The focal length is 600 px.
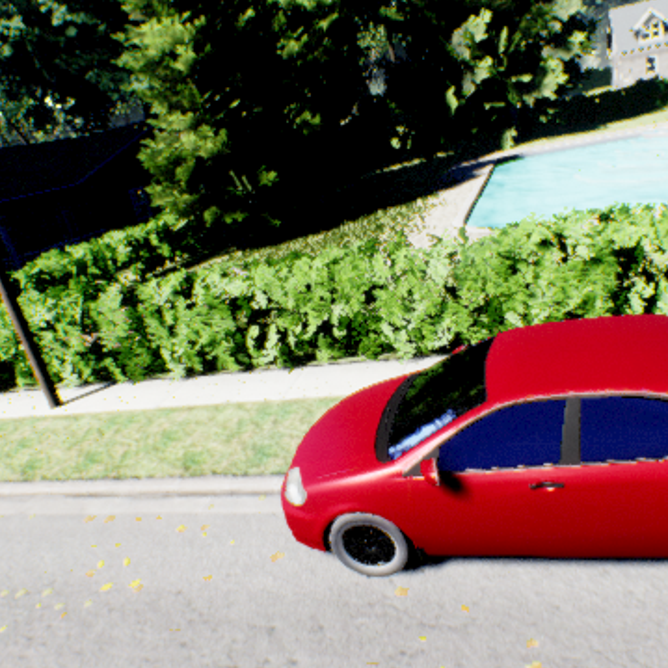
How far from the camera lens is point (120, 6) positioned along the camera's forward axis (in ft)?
118

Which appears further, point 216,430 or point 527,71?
point 527,71

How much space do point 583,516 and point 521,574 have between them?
34.6 inches

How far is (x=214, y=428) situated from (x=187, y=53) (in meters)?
16.3

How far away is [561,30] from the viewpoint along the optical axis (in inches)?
1432

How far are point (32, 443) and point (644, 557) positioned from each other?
28.6 ft

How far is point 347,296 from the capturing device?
363 inches

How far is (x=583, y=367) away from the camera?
176 inches

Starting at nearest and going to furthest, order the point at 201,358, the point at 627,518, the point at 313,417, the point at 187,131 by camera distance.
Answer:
the point at 627,518, the point at 313,417, the point at 201,358, the point at 187,131

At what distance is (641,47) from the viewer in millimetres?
56560

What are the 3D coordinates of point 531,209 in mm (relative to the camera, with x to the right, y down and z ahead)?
(10024, -6282, 29313)

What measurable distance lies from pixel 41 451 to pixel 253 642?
19.0 feet

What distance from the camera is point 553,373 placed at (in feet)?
14.9

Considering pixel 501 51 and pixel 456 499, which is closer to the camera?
pixel 456 499

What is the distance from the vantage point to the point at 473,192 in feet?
77.6

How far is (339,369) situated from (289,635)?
5084mm

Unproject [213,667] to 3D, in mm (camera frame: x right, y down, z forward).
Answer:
(-934, 2627, 4797)

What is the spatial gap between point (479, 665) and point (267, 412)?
5.10 metres

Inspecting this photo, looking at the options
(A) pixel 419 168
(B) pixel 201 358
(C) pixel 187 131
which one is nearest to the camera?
(B) pixel 201 358

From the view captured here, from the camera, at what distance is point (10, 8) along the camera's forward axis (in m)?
36.9

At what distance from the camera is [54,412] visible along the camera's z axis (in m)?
10.8

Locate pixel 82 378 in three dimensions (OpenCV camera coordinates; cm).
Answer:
(-503, 91, 1250)

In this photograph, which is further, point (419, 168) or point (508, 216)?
point (419, 168)
